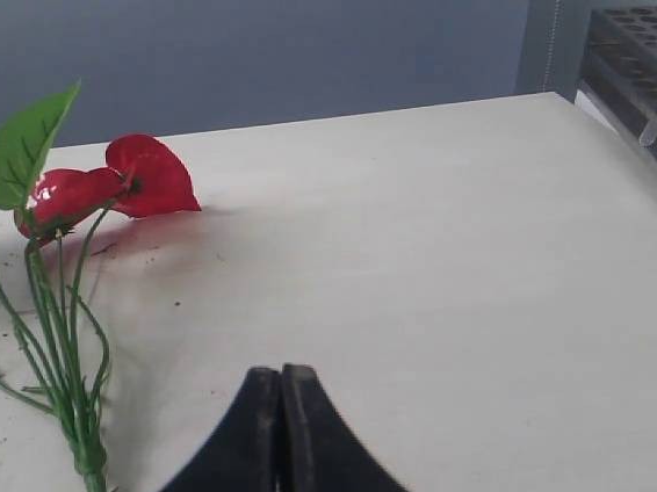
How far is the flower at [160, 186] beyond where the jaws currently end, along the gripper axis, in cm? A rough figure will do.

41

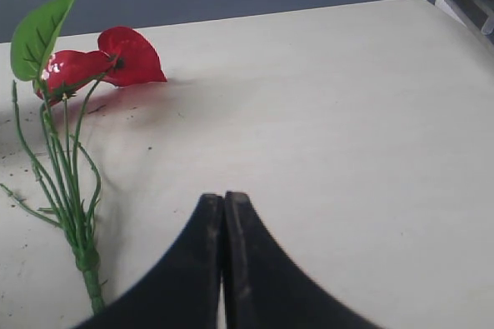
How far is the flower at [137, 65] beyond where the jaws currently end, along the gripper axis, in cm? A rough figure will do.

41

